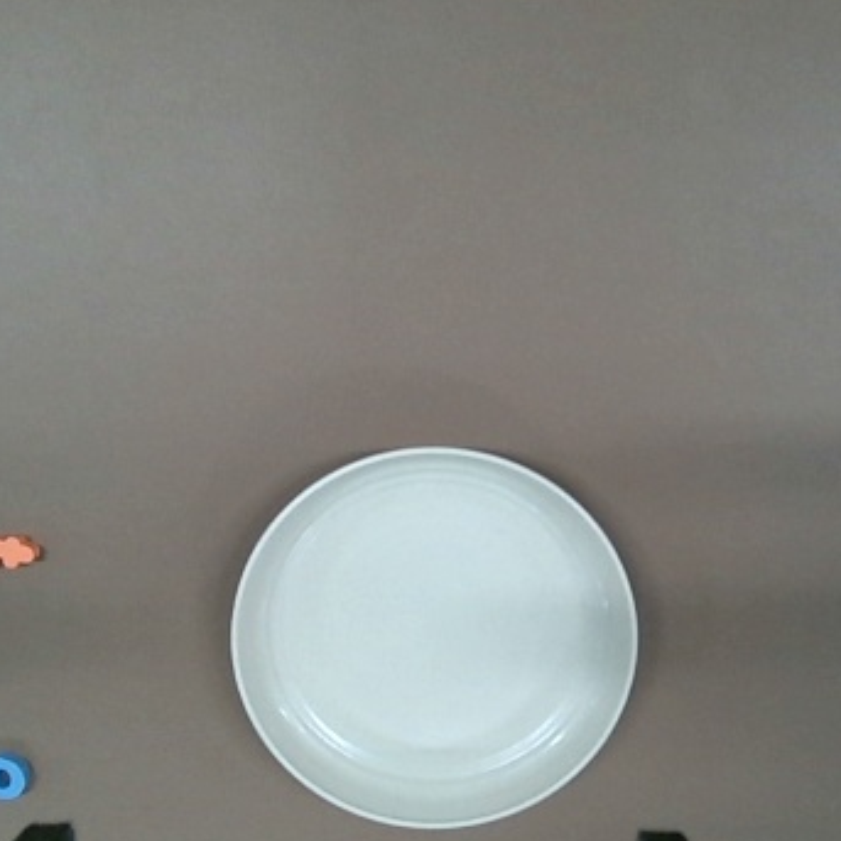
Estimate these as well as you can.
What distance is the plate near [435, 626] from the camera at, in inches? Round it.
19 in
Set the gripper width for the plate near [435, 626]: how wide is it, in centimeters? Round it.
20 cm
